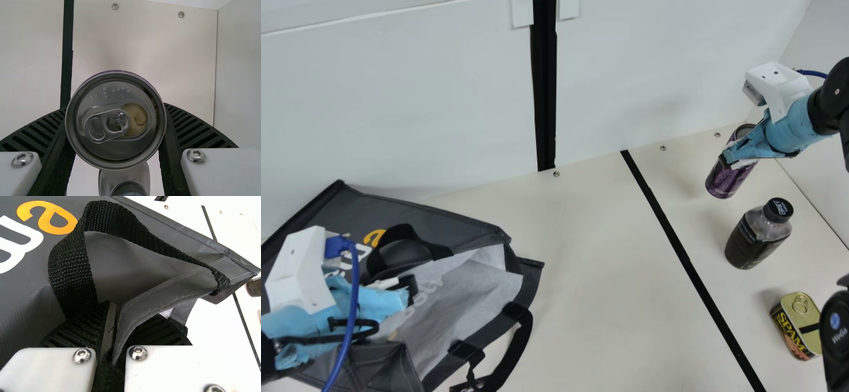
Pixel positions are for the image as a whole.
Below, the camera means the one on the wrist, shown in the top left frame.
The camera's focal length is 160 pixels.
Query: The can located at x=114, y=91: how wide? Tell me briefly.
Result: My estimate is 54 mm.
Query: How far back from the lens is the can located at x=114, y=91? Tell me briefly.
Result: The depth is 89 mm.
